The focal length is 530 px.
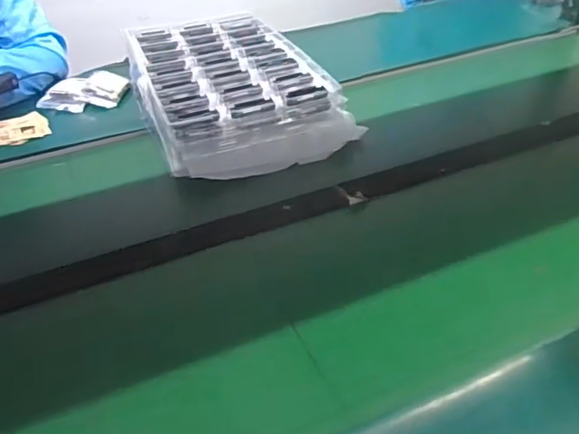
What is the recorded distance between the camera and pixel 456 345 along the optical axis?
574 millimetres

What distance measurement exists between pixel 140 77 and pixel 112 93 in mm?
88

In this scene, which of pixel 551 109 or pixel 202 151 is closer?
pixel 202 151

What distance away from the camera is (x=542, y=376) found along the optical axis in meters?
0.49

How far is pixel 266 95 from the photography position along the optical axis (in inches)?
33.71

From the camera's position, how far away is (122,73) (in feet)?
3.39

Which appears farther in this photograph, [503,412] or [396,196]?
[396,196]

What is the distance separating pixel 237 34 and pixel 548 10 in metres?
0.82

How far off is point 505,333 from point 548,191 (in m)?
0.44

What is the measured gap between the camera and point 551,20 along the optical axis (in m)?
1.29

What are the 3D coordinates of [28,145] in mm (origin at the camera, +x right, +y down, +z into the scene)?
(-465, -128, 932)

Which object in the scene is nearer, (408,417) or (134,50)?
(408,417)

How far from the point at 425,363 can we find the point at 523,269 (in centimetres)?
17.4

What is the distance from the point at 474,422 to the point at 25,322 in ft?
1.84

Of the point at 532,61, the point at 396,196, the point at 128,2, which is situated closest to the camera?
the point at 396,196

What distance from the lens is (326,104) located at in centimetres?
85.6

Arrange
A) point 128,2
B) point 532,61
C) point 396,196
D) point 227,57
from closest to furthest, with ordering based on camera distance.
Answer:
1. point 396,196
2. point 227,57
3. point 532,61
4. point 128,2

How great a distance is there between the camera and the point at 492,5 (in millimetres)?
1479

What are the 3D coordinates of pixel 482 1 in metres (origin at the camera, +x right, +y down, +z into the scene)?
(0.547, -0.613, 1.493)

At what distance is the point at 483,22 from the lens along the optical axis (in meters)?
1.49

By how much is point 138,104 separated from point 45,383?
1.683 ft

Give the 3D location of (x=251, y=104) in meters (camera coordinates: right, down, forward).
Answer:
(-0.060, -0.177, 0.831)

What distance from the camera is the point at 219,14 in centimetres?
248.3
